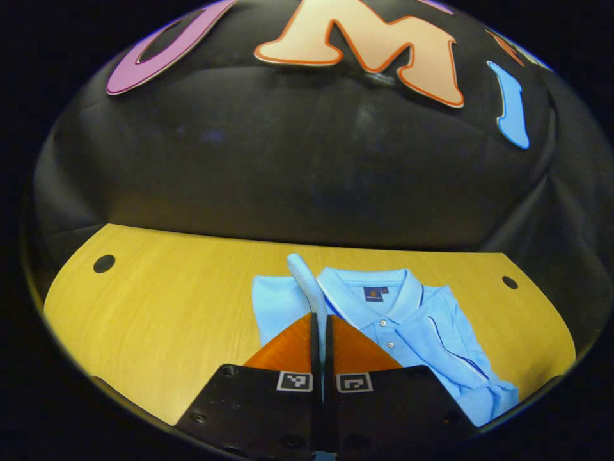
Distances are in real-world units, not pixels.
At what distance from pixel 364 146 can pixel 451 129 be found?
0.160m

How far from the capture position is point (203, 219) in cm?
29.8

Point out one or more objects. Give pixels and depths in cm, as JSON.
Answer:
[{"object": "wooden table", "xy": [171, 307], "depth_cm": 18.3}]

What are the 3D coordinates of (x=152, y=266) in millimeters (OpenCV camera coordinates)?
(-228, 58, 232)

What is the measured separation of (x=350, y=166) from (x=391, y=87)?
14.7cm

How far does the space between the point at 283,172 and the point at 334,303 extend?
7.81 inches

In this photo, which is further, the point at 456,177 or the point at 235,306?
the point at 456,177

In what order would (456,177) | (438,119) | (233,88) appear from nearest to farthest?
(233,88) → (438,119) → (456,177)

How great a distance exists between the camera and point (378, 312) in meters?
0.220

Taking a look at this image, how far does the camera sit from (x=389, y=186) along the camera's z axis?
0.282 metres

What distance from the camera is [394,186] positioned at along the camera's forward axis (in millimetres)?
282

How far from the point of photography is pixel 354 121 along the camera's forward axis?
8.86 inches

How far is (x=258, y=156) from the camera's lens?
0.247m

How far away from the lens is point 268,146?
0.240m

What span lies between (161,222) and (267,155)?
233mm

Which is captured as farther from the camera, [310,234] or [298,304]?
[310,234]

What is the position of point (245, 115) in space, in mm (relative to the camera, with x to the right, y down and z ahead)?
(-81, -164, 212)

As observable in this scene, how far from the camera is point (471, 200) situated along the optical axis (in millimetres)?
289
